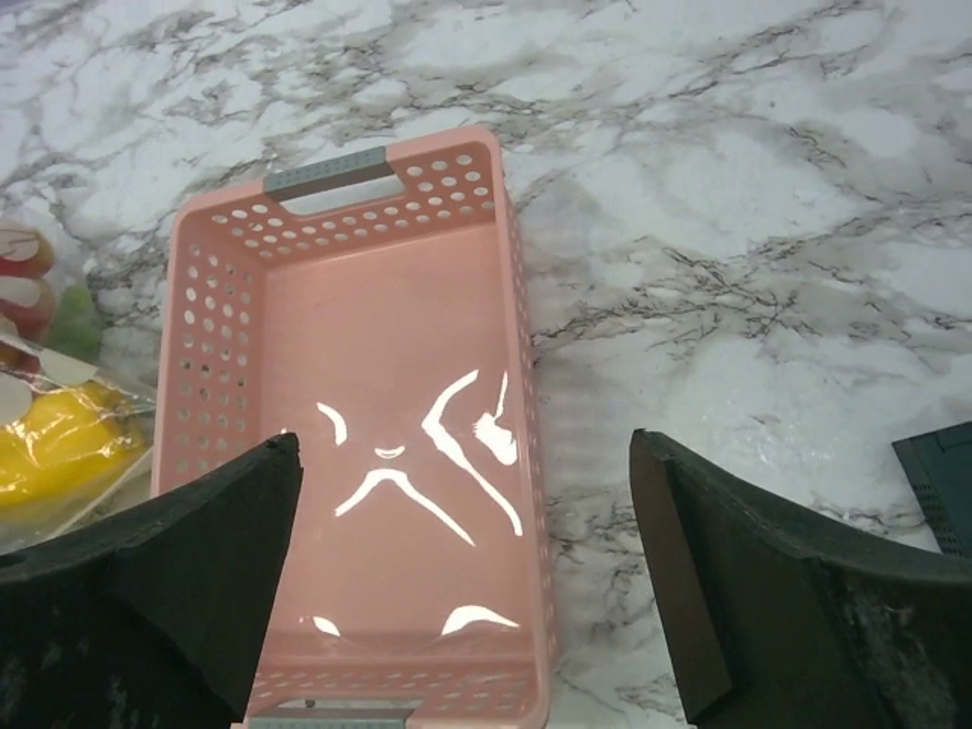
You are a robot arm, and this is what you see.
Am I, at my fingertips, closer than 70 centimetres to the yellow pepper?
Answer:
Yes
